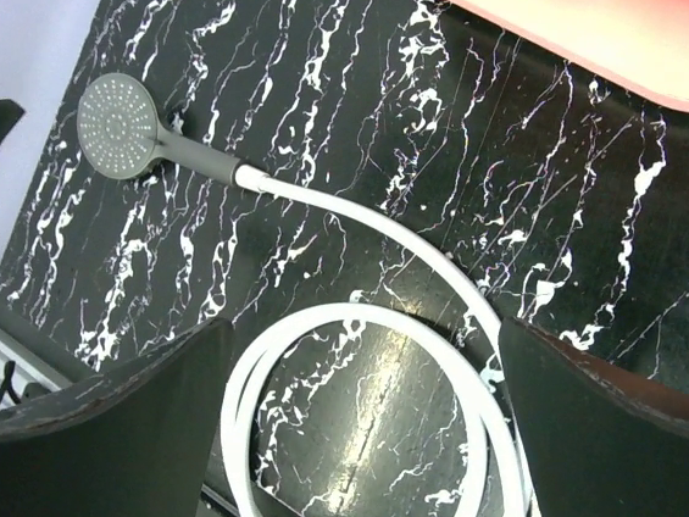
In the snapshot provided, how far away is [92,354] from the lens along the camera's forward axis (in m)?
0.567

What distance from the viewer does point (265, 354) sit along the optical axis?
1.448 ft

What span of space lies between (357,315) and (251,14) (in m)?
0.371

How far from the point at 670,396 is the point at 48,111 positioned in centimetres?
80.4

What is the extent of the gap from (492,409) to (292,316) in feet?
0.604

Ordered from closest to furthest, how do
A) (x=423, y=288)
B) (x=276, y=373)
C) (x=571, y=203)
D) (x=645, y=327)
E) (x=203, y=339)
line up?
1. (x=203, y=339)
2. (x=645, y=327)
3. (x=571, y=203)
4. (x=423, y=288)
5. (x=276, y=373)

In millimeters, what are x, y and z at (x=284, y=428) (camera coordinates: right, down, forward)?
(-54, 155, 435)

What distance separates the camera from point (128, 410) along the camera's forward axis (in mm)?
89

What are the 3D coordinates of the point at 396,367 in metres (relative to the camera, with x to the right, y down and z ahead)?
(0.044, 0.091, 0.397)

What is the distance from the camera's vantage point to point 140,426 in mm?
94

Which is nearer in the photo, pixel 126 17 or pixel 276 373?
pixel 276 373

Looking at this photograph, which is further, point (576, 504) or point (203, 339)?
point (203, 339)

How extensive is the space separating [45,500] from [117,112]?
570mm

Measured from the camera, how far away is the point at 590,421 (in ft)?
0.277

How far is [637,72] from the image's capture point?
1.062 ft

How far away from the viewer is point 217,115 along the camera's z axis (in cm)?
53.8

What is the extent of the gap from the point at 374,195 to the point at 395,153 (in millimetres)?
43

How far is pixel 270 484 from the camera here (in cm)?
43.3

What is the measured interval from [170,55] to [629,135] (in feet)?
1.693

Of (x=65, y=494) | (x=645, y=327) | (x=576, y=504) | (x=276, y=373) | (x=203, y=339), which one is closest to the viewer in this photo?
(x=65, y=494)

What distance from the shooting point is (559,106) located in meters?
0.371

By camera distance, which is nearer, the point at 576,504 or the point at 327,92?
the point at 576,504

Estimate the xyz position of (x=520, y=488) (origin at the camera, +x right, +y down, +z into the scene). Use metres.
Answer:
(0.120, 0.157, 0.317)
